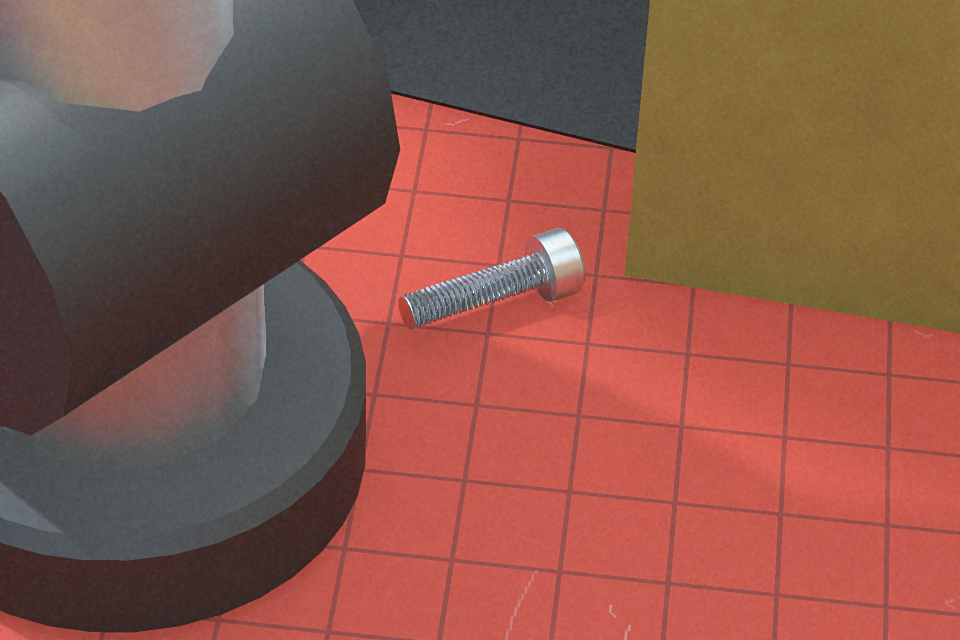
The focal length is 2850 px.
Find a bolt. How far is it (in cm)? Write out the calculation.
Pixel: (536, 270)
Opposite edges: (401, 315), (581, 255)
Span in pixels = sqrt((581 - 401)^2 + (315 - 255)^2) = 190 px
Actual span: about 5.3 cm
Depth = focal length * actual span / span in pixels = 2850 * 5.3 / 190 = 79.5 cm
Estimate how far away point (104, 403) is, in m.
0.679
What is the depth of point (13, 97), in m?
0.615
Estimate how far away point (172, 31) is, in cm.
62.0
